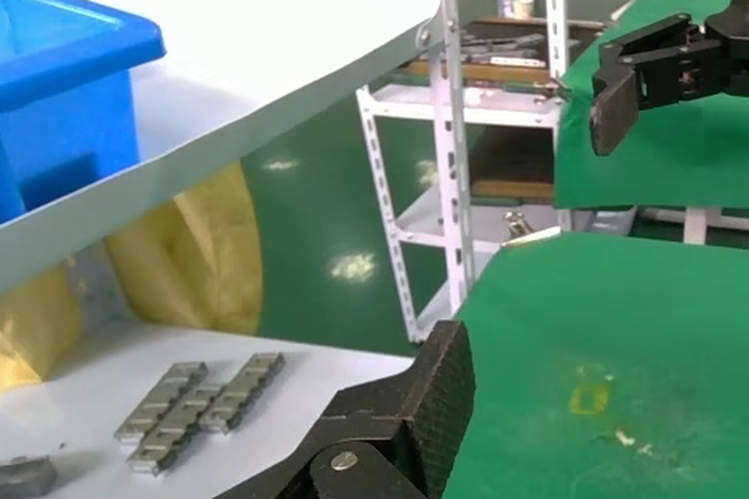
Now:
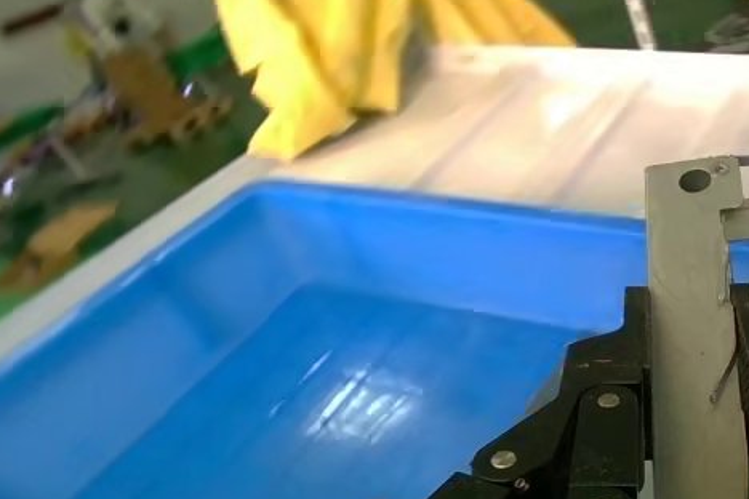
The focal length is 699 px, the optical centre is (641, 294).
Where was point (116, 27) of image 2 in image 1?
out of view
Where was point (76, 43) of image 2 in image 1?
out of view
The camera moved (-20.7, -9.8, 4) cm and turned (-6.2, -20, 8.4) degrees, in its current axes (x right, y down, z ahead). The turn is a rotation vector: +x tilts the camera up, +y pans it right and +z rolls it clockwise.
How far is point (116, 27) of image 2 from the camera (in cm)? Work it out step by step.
In image 1: out of view, so can't triangulate
Estimated depth ≈ 336.9 cm
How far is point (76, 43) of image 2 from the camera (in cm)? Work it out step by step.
In image 1: out of view, so can't triangulate
Estimated depth ≈ 348.4 cm
